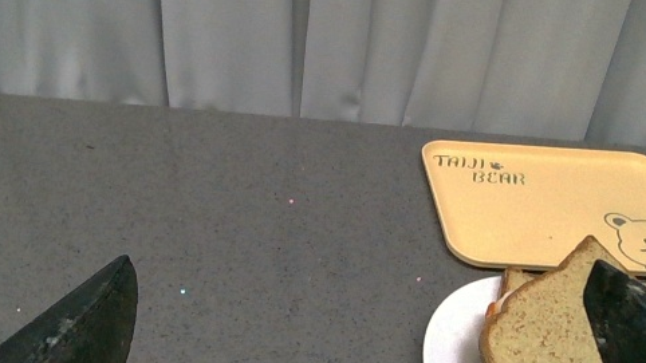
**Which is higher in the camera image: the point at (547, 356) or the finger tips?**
The finger tips

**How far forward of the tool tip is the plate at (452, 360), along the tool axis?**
Roughly 19.3 cm

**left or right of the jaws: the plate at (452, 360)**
Right

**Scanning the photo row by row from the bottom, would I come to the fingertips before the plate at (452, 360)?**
No

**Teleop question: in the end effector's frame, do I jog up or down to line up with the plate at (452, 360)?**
Down

